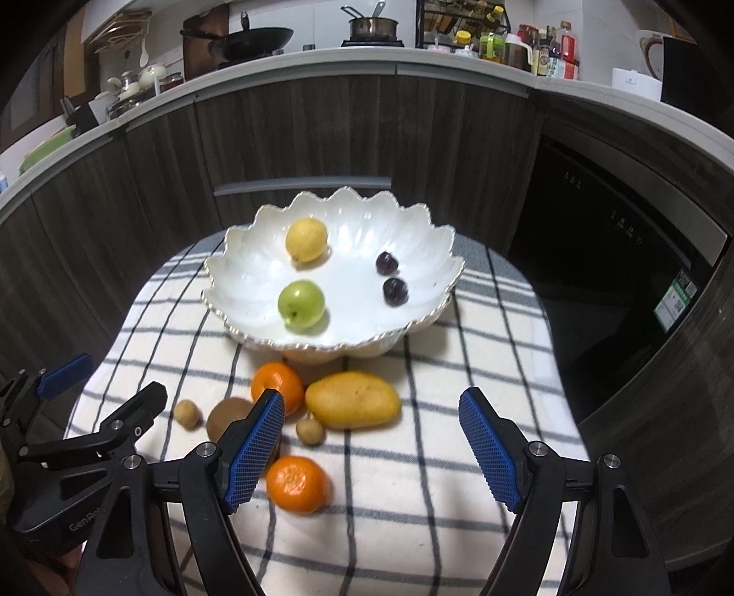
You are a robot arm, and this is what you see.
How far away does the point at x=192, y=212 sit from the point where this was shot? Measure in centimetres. Roughly 82.4 cm from the viewpoint.
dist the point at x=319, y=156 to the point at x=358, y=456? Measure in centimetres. 75.9 cm or so.
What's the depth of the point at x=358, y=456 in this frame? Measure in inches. I'd say 8.3 in.
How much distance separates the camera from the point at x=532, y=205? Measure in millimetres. Looks like 654 mm.
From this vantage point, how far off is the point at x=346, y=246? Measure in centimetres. It's roughly 38.9 cm from the lens.
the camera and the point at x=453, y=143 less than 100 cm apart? yep
